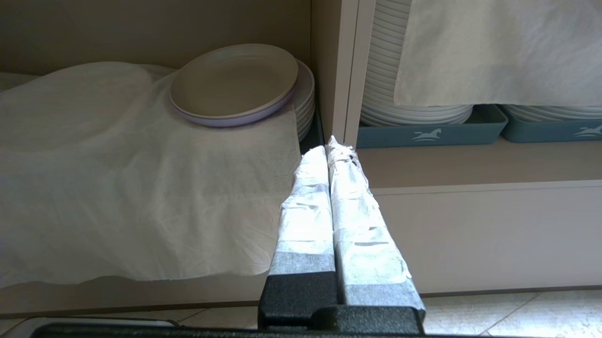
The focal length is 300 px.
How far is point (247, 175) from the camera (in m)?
0.401
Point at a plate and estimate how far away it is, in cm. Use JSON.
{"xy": [237, 80], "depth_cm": 47.1}
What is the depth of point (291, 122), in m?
0.398
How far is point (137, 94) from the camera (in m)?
0.460
